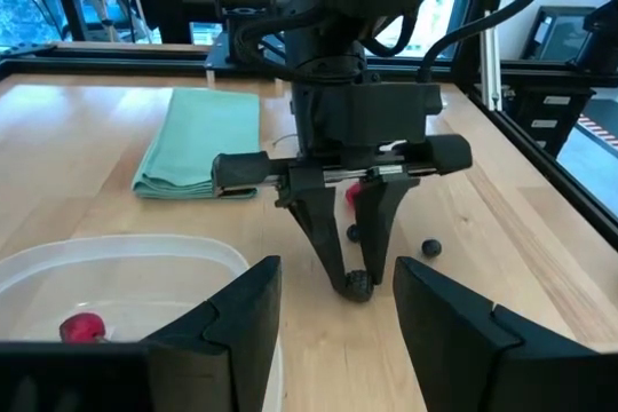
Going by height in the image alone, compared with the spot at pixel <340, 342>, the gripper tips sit higher.
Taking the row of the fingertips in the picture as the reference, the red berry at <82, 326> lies below it.
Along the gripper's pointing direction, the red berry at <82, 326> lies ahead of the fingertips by 81 mm.
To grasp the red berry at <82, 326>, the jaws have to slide left.
